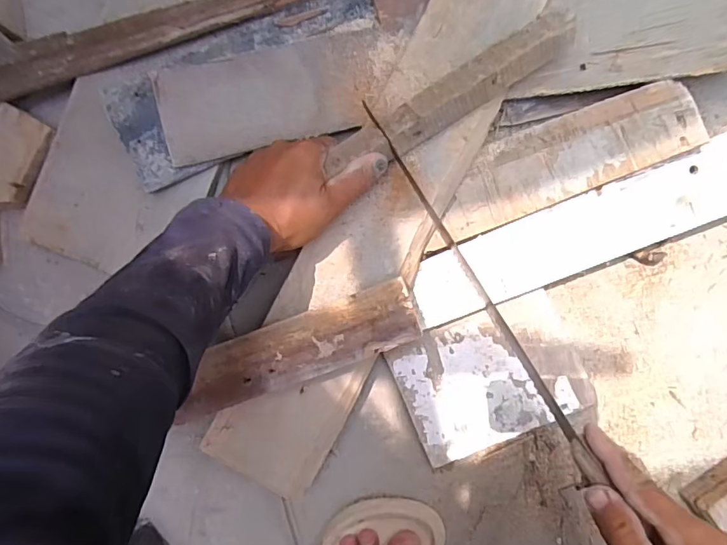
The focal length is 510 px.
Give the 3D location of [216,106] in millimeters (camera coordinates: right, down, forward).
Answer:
(-131, -148, 453)

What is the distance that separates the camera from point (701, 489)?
1.584 ft

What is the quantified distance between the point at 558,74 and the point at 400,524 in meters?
0.451

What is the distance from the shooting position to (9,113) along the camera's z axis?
46.8 cm

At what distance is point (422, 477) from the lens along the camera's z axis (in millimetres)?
509

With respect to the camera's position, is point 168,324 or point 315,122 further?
point 315,122

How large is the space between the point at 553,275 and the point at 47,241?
48.8 centimetres

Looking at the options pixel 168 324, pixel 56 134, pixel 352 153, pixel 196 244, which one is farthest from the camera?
pixel 56 134

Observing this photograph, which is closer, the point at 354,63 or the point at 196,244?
the point at 196,244

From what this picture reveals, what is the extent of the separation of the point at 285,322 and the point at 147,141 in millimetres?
210

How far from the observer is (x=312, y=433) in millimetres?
478

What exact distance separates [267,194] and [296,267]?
8.8cm

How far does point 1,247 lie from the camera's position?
20.16 inches

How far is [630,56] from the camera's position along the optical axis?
0.456 m

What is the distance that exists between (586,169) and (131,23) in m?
0.434

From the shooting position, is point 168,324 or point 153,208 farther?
point 153,208

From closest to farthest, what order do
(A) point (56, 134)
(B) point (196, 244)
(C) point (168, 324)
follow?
(C) point (168, 324) → (B) point (196, 244) → (A) point (56, 134)

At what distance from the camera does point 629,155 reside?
1.487ft

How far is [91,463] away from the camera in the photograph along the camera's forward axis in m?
0.220

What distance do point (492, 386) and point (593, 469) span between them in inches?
5.31

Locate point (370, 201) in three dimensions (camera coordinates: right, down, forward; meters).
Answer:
(0.007, -0.065, 0.462)

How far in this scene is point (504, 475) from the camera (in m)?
0.505

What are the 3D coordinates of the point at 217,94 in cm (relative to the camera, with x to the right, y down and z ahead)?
(-13.0, -15.8, 45.3)
